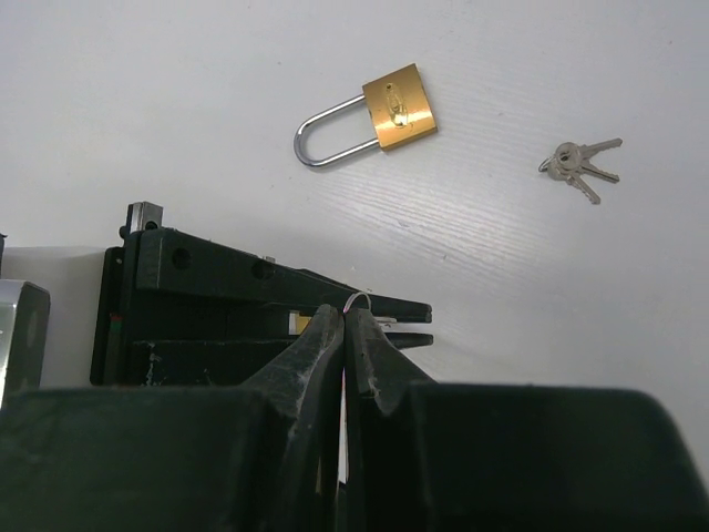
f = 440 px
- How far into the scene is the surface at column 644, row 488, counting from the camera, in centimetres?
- It's roughly 2.9 cm from the lens.
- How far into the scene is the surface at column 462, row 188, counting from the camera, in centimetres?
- It's roughly 32.5 cm from the lens.
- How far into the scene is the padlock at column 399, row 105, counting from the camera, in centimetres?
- It's roughly 33.1 cm from the lens.
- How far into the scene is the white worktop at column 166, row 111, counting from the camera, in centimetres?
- It's roughly 41.9 cm from the lens.
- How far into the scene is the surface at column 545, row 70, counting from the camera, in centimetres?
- It's roughly 31.5 cm from the lens.
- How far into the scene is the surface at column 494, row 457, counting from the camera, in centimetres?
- It's roughly 3.0 cm from the lens.
